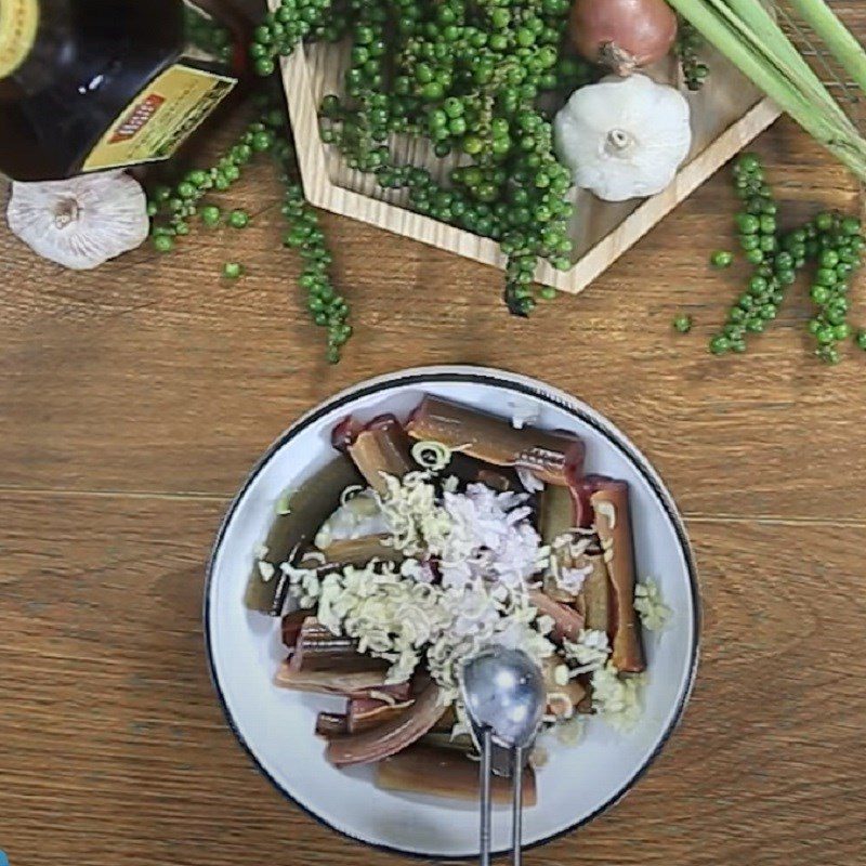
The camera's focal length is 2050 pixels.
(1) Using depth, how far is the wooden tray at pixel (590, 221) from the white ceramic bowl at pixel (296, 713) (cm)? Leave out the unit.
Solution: 24.0
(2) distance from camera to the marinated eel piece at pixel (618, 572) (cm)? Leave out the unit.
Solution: 83.2
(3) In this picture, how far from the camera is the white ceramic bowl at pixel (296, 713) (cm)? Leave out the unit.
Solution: 86.4
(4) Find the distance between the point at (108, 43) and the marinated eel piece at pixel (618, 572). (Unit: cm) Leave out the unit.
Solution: 28.9
